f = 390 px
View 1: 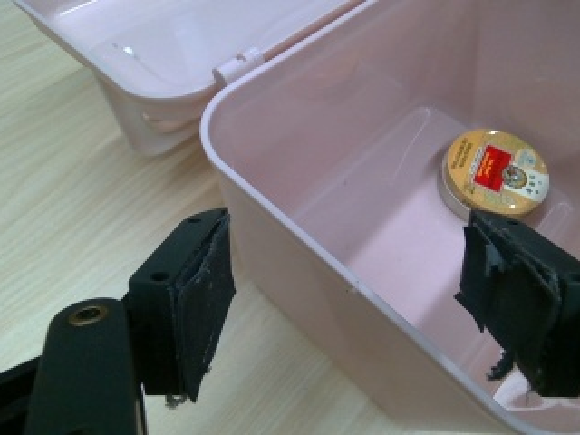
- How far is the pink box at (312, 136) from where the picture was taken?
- About 22.2 cm.
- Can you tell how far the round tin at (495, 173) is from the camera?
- About 25.5 cm.
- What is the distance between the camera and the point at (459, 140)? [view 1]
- About 26.9 cm.
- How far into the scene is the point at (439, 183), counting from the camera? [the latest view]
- About 27.0 cm.
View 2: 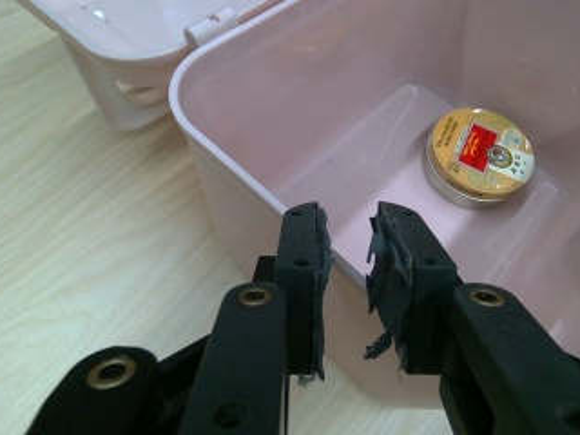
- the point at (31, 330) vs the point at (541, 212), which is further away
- The point at (541, 212).
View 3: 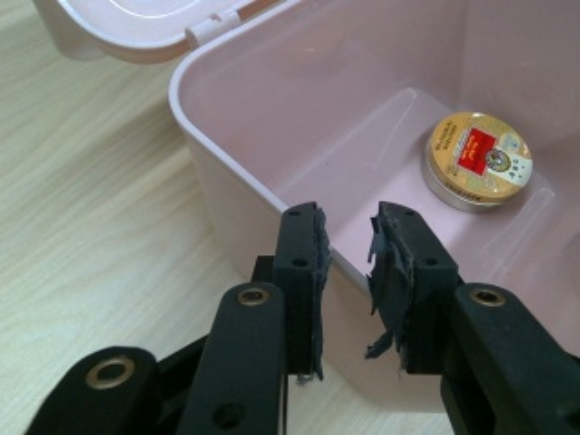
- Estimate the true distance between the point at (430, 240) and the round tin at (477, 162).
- About 19.4 cm.
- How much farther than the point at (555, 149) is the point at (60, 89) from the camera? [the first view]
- About 6.1 cm.
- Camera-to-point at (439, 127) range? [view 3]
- About 26.3 cm.
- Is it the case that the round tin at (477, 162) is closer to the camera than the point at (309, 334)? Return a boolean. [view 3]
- False
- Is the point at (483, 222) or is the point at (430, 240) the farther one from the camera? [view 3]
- The point at (483, 222).
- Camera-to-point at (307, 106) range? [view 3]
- About 22.2 cm.
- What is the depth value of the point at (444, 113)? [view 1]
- About 30.8 cm.
